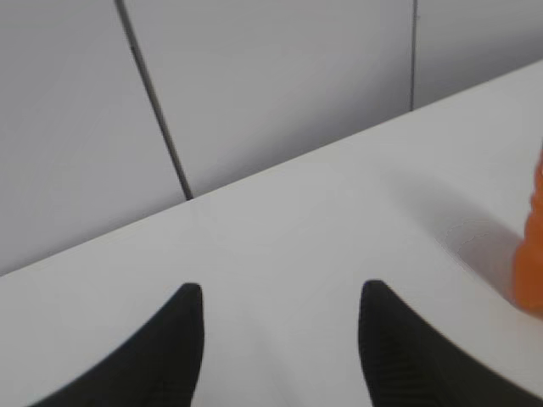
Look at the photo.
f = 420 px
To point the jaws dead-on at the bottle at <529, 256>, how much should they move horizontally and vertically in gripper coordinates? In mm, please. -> 164 millimetres right; 64 millimetres down.
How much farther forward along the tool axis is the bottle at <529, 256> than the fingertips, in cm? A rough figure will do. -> 14 centimetres.
